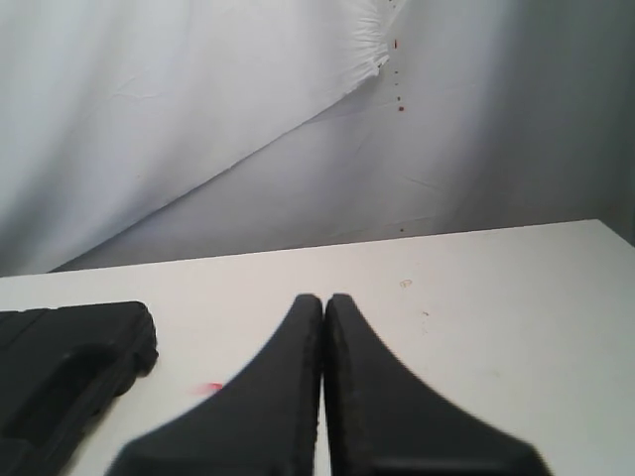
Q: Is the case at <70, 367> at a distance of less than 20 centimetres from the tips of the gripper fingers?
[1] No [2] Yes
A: [1] No
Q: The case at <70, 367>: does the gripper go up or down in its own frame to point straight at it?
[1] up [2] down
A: [2] down
